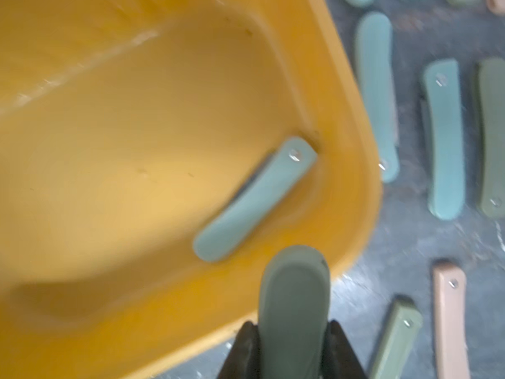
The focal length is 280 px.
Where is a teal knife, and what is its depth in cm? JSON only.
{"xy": [254, 201], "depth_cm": 18.3}
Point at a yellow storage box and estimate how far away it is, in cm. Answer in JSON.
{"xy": [20, 29], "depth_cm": 13.7}
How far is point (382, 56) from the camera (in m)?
0.17
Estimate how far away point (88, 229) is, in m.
0.18
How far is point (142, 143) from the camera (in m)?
0.17
